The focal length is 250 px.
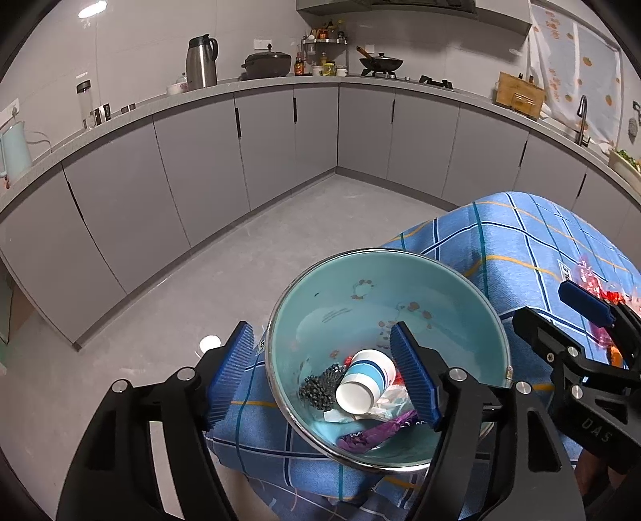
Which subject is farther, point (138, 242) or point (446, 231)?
point (138, 242)

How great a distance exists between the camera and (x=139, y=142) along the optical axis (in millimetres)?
636

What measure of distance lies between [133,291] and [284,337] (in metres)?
1.06

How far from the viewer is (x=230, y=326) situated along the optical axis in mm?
872

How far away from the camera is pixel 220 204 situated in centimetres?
111.4

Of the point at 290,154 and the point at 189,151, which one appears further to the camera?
the point at 290,154

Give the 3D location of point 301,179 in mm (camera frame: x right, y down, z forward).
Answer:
(-125, -541, 1527)

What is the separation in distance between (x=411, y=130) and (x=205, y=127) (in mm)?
1147

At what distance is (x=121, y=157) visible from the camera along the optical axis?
1.969 feet

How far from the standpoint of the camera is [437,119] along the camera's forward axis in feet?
3.72

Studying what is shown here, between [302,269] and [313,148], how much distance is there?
2.782ft

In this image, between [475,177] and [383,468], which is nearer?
[383,468]

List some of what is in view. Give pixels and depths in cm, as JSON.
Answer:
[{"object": "blue checked cloth", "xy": [521, 249], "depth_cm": 24.2}, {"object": "purple wrapper", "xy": [373, 433], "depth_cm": 25.1}, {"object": "grey floor", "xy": [200, 289], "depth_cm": 99.8}, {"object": "teal bowl", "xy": [341, 305], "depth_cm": 29.9}]

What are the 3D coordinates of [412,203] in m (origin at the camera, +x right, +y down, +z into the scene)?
(0.606, -0.394, 1.522)

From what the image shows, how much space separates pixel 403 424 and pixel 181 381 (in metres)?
0.27

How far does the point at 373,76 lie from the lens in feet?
4.46

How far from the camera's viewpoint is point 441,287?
9.97 inches

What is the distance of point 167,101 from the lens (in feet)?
2.06
